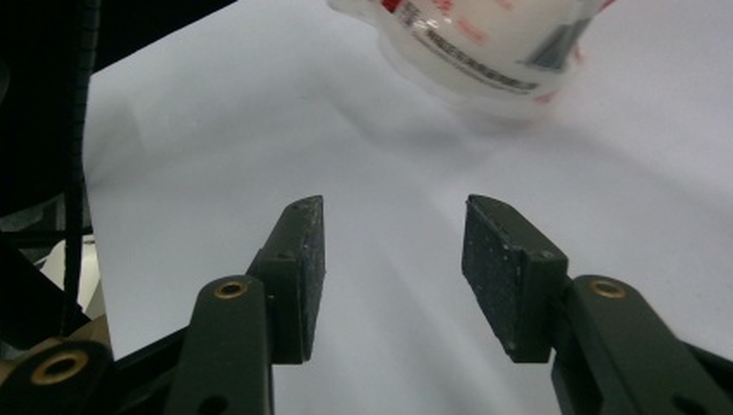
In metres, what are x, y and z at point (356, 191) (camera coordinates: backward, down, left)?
(-0.208, -0.009, 0.005)

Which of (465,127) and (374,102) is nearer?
(465,127)

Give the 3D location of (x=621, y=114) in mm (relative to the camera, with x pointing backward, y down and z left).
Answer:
(-197, -49, -135)

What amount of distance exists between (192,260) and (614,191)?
0.718 feet

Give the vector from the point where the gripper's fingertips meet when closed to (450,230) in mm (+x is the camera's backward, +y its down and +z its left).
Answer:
(-69, 5, -32)

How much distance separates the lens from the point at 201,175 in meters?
0.246

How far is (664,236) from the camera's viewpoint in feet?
0.517

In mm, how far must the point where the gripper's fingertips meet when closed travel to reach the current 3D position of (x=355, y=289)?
73

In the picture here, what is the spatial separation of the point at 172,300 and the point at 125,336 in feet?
0.093

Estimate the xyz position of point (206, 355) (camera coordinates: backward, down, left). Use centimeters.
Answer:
(-5.4, 2.1, 2.3)

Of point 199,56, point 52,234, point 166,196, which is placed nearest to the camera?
point 166,196

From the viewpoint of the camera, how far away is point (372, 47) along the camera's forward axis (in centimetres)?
28.0

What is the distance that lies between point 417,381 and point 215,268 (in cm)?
12.0

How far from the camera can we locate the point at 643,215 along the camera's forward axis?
165 mm

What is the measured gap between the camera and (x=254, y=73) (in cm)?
29.5

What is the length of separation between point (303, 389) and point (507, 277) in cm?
11.5

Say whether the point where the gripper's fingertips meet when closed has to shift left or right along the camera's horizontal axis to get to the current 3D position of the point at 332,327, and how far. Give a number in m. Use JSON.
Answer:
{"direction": "left", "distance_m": 0.024}

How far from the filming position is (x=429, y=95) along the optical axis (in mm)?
237

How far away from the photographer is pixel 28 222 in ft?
4.150

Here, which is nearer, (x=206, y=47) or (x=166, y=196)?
(x=166, y=196)

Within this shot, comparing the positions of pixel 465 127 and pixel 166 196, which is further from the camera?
pixel 166 196

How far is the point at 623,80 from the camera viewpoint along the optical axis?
21.0cm

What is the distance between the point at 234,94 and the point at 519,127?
0.206 m

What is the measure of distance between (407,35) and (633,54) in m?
0.151

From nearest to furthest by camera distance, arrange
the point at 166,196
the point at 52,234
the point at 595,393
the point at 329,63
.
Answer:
the point at 595,393 → the point at 166,196 → the point at 329,63 → the point at 52,234

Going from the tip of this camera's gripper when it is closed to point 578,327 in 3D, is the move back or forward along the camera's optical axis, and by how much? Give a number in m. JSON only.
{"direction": "back", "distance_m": 0.049}

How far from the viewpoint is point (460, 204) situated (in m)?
0.188
